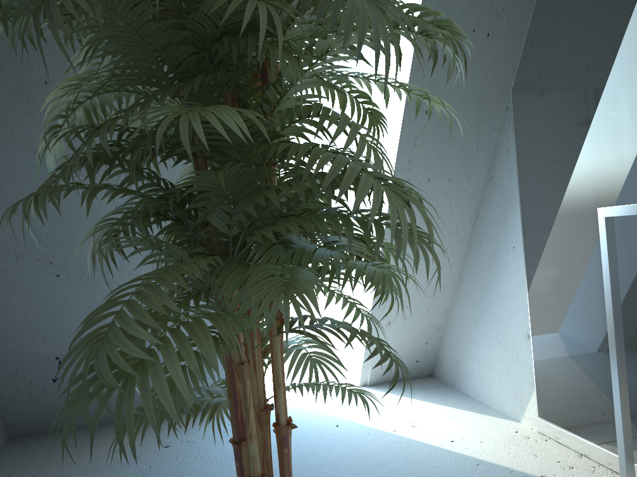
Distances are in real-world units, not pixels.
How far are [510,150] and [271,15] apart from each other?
155cm

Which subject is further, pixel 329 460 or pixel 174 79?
pixel 329 460

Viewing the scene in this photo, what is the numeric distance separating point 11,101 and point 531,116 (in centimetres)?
182

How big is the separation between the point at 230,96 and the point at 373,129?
15.6 inches

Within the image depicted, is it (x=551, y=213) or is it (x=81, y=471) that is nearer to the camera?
(x=551, y=213)

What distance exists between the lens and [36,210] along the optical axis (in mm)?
1034

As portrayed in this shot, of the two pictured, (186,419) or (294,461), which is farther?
(294,461)

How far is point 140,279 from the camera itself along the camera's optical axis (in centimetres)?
82

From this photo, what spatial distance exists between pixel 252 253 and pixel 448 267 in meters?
1.91

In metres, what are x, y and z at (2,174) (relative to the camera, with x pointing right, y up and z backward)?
(-1.10, 0.23, -1.96)

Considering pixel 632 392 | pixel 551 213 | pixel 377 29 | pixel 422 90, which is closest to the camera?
pixel 377 29

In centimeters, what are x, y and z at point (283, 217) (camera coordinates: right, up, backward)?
(-6, 4, -98)

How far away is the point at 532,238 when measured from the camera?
217 cm

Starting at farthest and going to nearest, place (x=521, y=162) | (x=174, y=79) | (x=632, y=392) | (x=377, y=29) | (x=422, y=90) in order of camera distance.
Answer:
(x=521, y=162) → (x=632, y=392) → (x=422, y=90) → (x=174, y=79) → (x=377, y=29)

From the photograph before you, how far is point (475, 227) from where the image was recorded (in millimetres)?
2593

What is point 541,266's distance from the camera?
2.13m

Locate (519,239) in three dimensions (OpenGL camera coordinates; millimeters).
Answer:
(807, -3, -2256)

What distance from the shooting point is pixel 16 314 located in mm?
2317

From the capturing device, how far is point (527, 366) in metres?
2.27

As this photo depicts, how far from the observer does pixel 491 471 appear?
1907 millimetres

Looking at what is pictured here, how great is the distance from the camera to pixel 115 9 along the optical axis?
859mm

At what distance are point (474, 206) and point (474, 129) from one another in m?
0.40

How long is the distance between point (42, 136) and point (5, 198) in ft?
3.52
